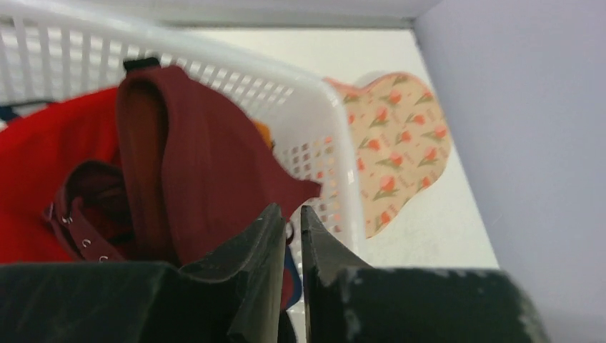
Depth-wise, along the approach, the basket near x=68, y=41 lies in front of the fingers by 95 millimeters.
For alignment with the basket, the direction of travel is left.
